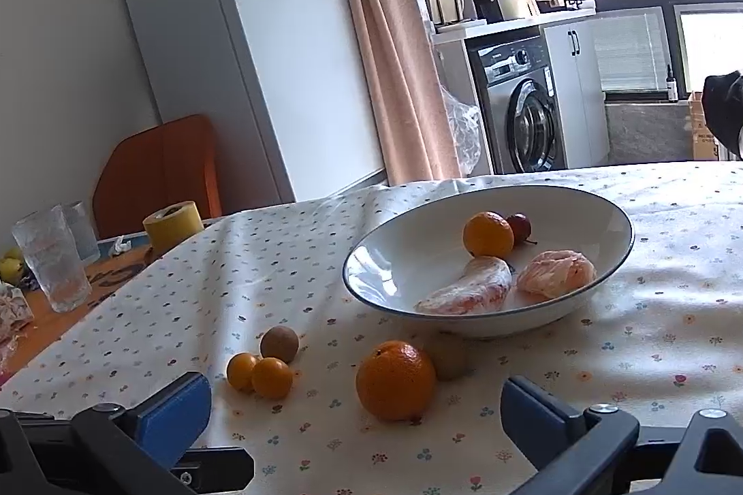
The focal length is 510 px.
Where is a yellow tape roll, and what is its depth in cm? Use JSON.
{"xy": [174, 224], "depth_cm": 65.3}
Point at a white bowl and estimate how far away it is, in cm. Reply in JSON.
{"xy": [412, 254], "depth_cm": 40.7}
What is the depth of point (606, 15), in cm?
233.1
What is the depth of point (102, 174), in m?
1.353
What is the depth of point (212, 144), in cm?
123.5
